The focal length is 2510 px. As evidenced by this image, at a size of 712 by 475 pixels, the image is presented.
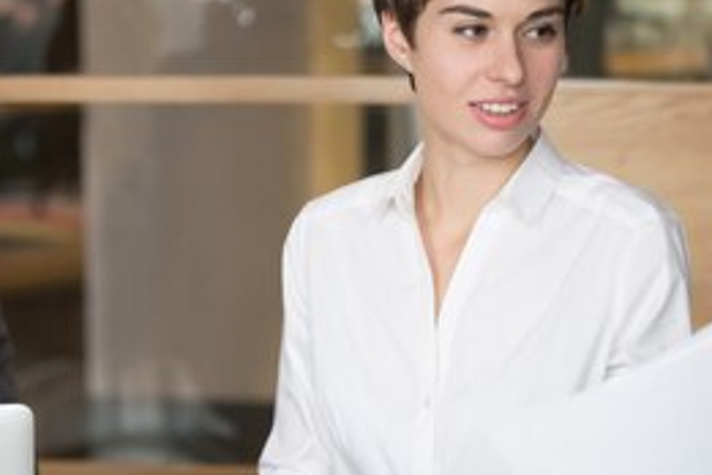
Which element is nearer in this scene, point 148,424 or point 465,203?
point 465,203

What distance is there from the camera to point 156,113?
14.2 ft

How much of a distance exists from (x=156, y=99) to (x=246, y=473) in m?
0.65

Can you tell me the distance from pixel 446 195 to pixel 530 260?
0.14 metres

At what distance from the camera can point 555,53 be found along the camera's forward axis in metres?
2.82

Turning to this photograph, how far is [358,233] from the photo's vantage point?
2.93 meters

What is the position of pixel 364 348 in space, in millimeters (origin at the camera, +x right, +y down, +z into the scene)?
(9, 126, 2865)

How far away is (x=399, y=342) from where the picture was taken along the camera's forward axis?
2848 millimetres

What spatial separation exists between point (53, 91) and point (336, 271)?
5.01ft

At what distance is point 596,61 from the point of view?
13.2 ft

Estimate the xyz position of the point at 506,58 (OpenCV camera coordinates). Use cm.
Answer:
(17, -20, 277)

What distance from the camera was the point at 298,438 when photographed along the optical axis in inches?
115

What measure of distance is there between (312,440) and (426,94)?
0.42 metres

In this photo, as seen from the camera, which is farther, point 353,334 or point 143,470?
point 143,470

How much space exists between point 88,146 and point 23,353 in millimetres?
453

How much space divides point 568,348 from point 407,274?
8.1 inches

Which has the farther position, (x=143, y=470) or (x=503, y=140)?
(x=143, y=470)

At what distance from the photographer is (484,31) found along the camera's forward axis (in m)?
2.80

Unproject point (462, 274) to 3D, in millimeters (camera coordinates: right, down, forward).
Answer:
(120, 41, 2823)

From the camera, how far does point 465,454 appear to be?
281 centimetres

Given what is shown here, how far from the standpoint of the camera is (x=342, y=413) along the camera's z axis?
9.41 feet
